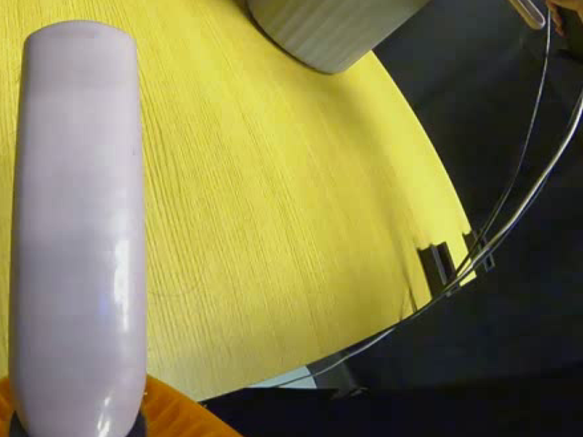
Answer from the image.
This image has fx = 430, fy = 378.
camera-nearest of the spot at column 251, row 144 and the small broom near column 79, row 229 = The small broom near column 79, row 229.
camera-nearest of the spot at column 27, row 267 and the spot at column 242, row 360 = The spot at column 27, row 267.
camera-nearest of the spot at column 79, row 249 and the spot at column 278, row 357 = The spot at column 79, row 249.
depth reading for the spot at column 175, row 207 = 0.32 m.
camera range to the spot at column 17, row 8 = 0.29 m.
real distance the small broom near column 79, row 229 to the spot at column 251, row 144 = 0.32 m.
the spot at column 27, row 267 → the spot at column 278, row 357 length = 0.27 m.
